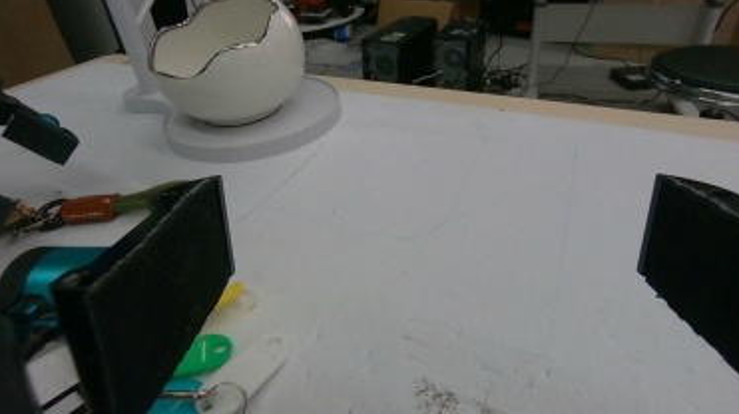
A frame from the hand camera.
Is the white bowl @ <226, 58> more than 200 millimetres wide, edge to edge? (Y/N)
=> N.
